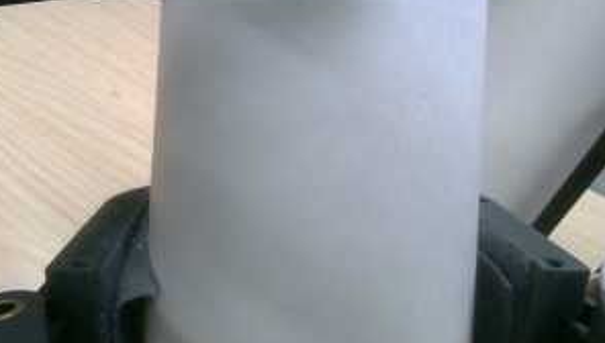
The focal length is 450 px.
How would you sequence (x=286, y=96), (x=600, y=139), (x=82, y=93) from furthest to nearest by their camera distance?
(x=82, y=93), (x=600, y=139), (x=286, y=96)

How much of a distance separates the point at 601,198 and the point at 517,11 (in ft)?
0.919

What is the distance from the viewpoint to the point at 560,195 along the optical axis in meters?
0.154

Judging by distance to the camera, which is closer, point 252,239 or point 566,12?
point 252,239

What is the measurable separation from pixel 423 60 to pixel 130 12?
0.465 meters

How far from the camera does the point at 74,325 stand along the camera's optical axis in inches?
2.43

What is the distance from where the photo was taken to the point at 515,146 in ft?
0.542

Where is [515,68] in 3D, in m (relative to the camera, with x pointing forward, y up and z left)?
(0.158, 0.034, -0.071)

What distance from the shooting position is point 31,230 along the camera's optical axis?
200 mm

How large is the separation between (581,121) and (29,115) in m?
0.293

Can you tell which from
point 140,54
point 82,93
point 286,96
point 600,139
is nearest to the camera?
point 286,96

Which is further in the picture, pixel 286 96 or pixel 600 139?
pixel 600 139

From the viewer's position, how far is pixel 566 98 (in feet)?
0.513

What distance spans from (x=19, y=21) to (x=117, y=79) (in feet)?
0.433

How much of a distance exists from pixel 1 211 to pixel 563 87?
243 mm

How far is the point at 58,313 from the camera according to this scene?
61 mm

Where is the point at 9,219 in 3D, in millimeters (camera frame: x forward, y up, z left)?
(202, -23, 143)

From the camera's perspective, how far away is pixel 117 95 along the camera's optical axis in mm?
316

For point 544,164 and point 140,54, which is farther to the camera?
point 140,54

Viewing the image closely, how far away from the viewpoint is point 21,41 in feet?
1.142

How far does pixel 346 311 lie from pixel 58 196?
0.215 m

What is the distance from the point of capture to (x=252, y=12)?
0.166ft

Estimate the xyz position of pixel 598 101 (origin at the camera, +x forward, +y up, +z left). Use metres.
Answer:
(0.158, 0.023, -0.096)
